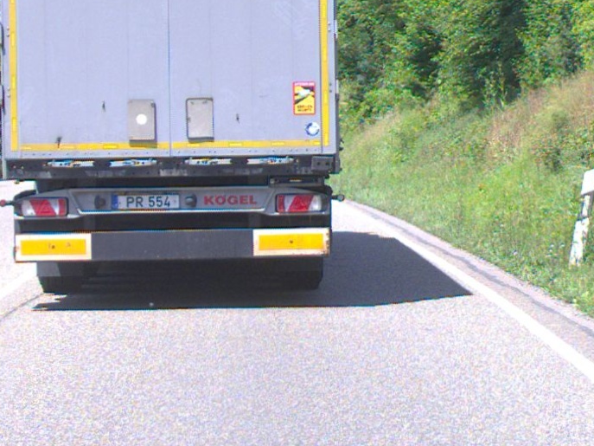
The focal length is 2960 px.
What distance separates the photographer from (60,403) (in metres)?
15.6

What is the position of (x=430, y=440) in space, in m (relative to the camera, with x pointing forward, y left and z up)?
(13.64, -0.61, -0.99)

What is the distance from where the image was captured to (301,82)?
21709mm

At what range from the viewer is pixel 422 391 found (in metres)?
16.0

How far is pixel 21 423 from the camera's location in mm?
14521

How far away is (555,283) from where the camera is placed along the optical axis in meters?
25.3

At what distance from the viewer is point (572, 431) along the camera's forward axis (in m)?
14.0

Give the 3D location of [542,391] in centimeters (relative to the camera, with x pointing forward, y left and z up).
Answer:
(1593, -132, -89)

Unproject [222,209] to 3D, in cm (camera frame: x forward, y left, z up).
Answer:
(2165, 54, 10)

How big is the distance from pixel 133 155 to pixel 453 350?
3.99 metres

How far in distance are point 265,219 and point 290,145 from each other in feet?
8.04

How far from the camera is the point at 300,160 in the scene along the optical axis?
2173 cm

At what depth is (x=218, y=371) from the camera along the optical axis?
17.3 m

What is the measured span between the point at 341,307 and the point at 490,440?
9.16m

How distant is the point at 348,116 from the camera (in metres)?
21.7

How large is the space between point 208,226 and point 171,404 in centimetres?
922
